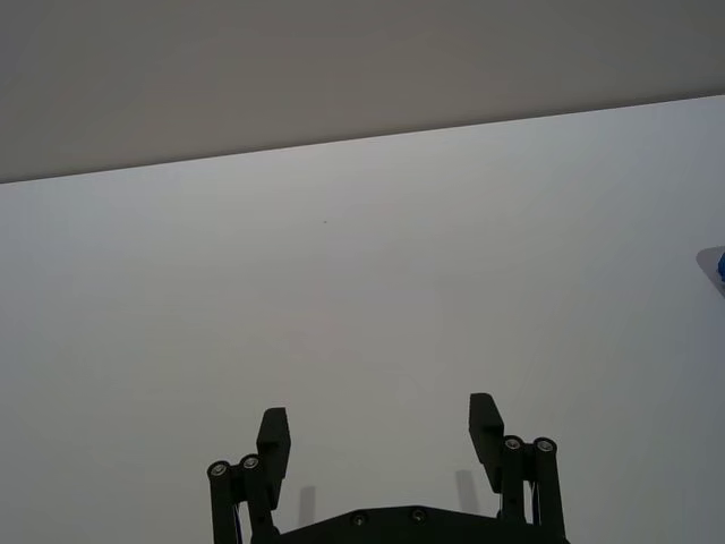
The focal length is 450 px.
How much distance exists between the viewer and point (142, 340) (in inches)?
12.26

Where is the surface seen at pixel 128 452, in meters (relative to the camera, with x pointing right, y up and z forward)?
(-0.138, -0.109, 0.259)

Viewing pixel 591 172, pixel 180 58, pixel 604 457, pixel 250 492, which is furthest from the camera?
pixel 180 58

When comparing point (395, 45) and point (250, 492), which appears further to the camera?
point (395, 45)

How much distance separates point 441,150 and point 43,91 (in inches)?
15.25

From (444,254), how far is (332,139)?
21.1 cm

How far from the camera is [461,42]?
414 mm

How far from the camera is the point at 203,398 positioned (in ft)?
0.909

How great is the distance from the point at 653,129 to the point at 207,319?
1.407 feet

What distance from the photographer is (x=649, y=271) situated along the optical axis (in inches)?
11.97

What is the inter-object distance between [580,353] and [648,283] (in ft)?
0.256

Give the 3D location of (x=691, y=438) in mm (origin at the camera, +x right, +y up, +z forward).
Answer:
(168, -89, 227)

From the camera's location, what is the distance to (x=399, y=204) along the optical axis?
38.1 centimetres

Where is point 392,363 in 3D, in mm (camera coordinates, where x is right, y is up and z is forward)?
(17, -61, 279)

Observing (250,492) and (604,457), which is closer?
(250,492)

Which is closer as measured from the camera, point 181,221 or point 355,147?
point 181,221

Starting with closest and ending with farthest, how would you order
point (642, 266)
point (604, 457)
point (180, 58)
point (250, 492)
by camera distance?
point (250, 492), point (604, 457), point (642, 266), point (180, 58)

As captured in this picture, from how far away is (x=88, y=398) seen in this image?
11.24 inches

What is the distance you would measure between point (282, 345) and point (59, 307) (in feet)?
0.609

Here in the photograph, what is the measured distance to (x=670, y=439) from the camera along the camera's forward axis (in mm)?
228

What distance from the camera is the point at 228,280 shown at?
34.1cm

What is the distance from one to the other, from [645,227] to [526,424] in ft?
0.627

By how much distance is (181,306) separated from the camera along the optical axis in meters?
0.328
